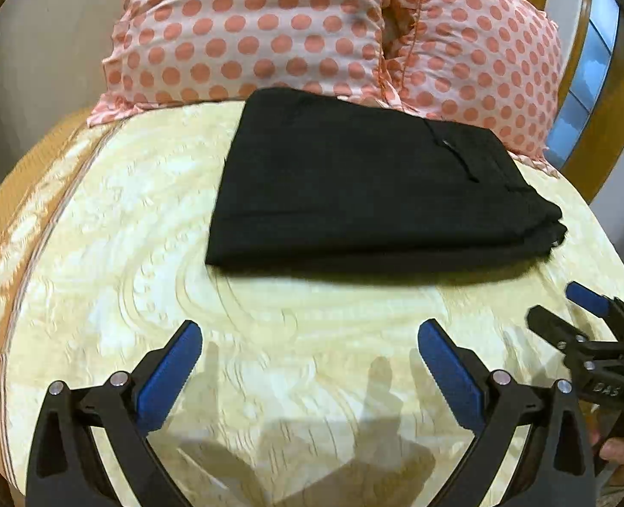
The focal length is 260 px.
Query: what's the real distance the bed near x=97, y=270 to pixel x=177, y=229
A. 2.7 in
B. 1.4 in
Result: A
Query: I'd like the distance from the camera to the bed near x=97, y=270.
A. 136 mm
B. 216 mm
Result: A
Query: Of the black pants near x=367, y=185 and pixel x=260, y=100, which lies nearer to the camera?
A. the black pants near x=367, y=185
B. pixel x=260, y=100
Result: A
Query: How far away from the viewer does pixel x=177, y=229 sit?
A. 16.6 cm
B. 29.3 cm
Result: A
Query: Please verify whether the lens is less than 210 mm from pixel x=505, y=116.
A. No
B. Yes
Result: A
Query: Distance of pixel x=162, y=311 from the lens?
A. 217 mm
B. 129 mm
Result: B
